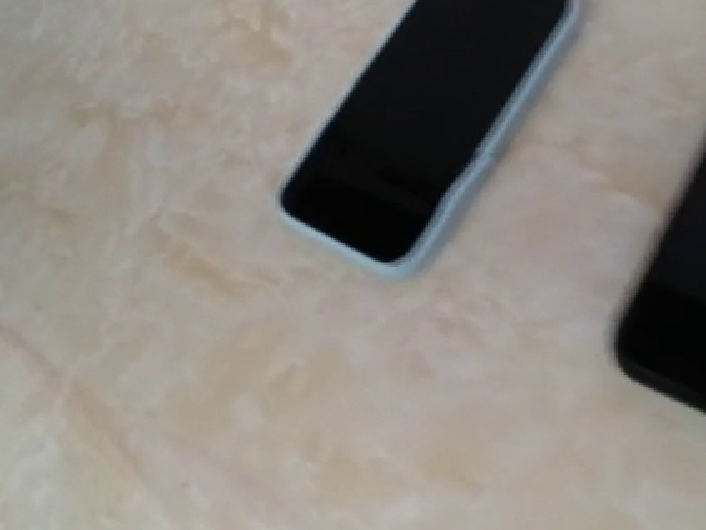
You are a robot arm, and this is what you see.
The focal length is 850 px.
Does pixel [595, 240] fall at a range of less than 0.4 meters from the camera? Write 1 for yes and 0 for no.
1

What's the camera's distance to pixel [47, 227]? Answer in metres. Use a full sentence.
The scene depth at pixel [47, 227] is 0.419 meters.

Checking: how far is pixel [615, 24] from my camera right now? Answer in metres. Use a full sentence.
In camera coordinates, pixel [615, 24] has a depth of 0.351 meters.

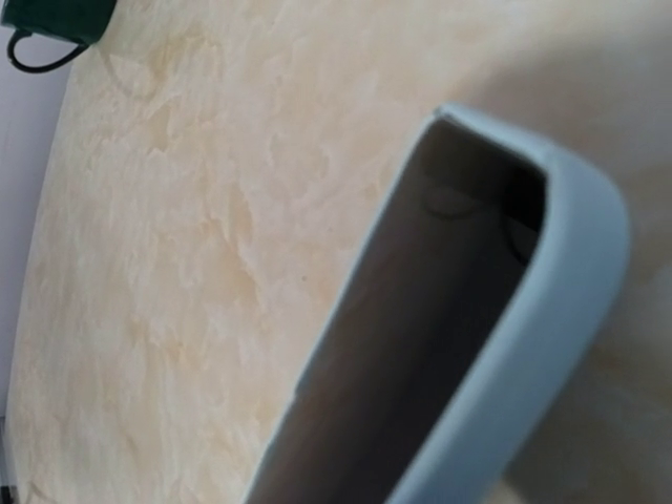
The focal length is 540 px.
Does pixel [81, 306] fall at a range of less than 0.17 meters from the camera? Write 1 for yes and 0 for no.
0

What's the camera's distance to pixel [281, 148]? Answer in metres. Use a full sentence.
The scene depth at pixel [281, 148] is 0.182 meters.

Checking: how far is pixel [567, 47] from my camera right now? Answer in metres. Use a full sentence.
In camera coordinates, pixel [567, 47] has a depth of 0.103 meters.

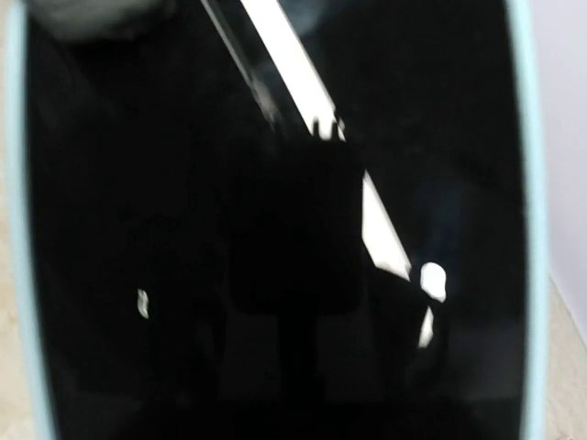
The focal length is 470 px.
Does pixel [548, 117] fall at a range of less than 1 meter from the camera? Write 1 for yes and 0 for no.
1

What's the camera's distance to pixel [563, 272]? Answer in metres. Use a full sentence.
The scene depth at pixel [563, 272] is 0.542 meters.

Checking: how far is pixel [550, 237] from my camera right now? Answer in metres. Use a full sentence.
In camera coordinates, pixel [550, 237] has a depth of 0.545 meters.

